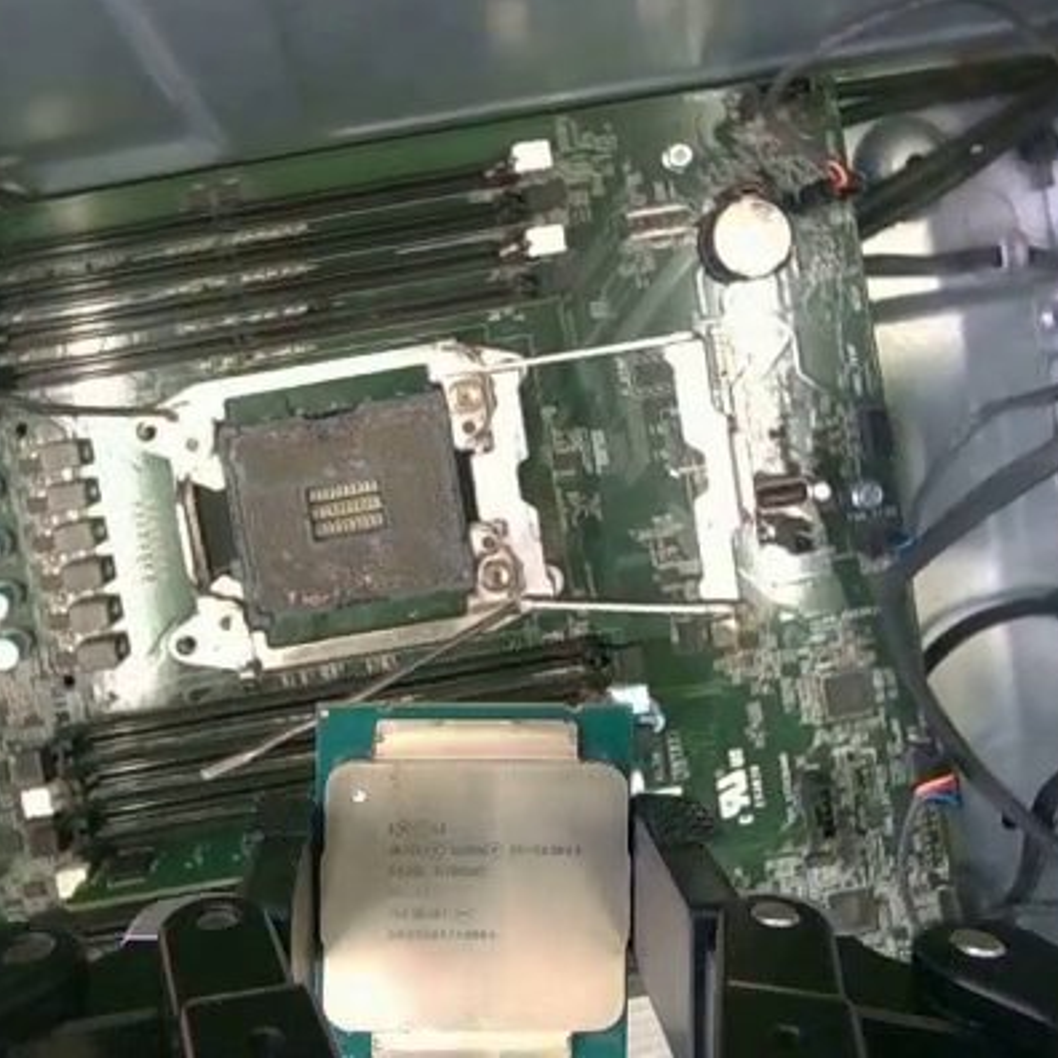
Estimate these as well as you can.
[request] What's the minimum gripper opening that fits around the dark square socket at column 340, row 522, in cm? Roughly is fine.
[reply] 6 centimeters
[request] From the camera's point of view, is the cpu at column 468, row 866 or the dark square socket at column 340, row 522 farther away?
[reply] The dark square socket
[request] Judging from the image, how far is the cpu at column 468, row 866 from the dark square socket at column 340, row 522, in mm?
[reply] 137 millimeters
